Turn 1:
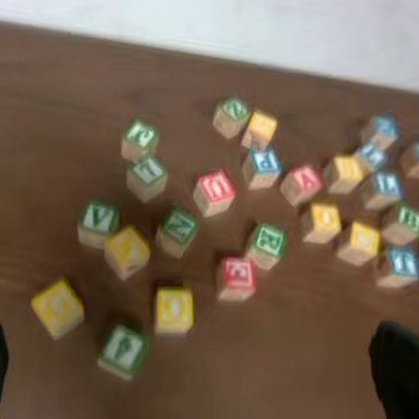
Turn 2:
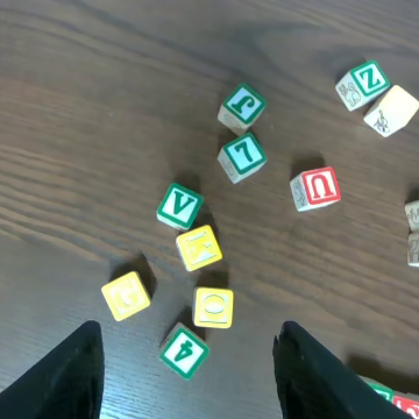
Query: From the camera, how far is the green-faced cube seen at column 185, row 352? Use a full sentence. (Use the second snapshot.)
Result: From the lens, the green-faced cube seen at column 185, row 352 is about 29.5 cm away.
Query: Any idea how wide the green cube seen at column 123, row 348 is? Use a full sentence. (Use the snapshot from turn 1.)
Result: The width of the green cube seen at column 123, row 348 is 3.2 cm.
